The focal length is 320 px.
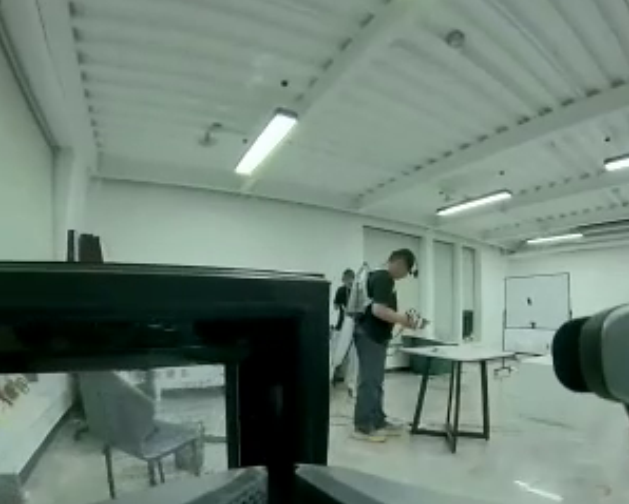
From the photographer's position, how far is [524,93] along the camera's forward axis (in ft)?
8.254

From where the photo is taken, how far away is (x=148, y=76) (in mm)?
2296

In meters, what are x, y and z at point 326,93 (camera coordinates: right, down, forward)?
(0.106, -1.258, 2.485)

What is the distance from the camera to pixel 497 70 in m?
2.305

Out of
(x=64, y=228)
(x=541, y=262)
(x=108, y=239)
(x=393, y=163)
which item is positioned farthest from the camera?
(x=541, y=262)

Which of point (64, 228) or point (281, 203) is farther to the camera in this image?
point (281, 203)

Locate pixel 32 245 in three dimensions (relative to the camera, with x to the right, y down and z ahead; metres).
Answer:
(-2.182, -0.142, 1.974)

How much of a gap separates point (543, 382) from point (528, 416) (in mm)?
405

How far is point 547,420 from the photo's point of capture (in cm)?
255.2

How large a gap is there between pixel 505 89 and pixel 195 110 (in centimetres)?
274.5

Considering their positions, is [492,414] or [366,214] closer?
[492,414]

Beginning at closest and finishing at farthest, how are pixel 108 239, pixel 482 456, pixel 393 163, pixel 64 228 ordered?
pixel 482 456, pixel 64 228, pixel 108 239, pixel 393 163

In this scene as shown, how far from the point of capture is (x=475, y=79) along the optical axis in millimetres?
2436

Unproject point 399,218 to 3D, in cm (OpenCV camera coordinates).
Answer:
(137.5, -56.1, 517.5)

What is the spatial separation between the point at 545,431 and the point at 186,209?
461.7 centimetres

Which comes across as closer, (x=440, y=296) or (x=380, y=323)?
(x=380, y=323)

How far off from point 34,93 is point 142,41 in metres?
0.867

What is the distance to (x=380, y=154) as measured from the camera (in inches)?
151.78

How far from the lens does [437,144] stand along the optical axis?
3.557 metres

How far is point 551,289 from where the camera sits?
4439mm

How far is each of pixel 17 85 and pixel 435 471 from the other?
3.771 metres

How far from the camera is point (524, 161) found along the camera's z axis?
3661 millimetres

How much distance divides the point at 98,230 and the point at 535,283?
20.432 feet
